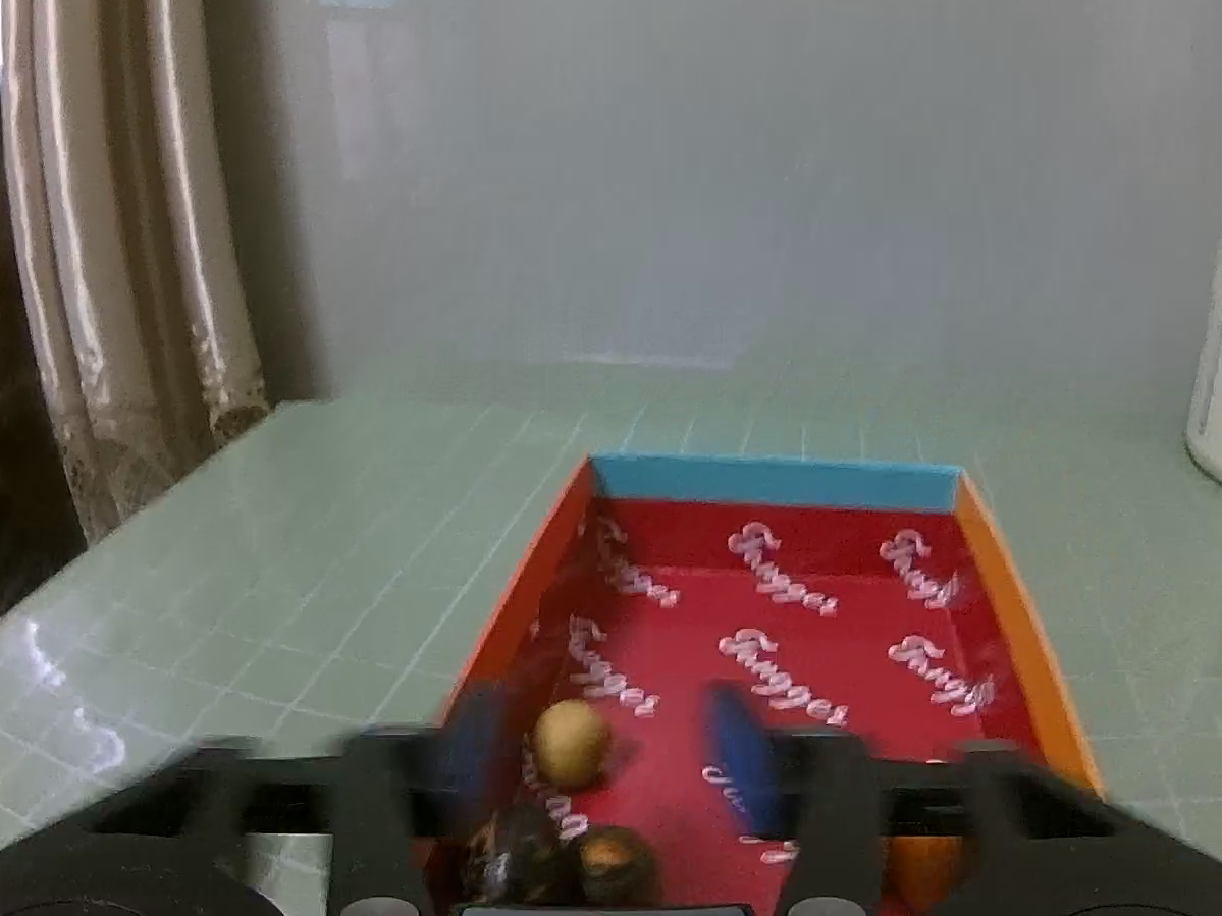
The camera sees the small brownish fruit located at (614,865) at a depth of 18cm.
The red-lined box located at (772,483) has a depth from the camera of 32cm.
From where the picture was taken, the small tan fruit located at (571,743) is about 23cm away.
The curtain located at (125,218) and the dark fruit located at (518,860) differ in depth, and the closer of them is the dark fruit.
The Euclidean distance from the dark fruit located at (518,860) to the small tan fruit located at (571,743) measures 7cm.
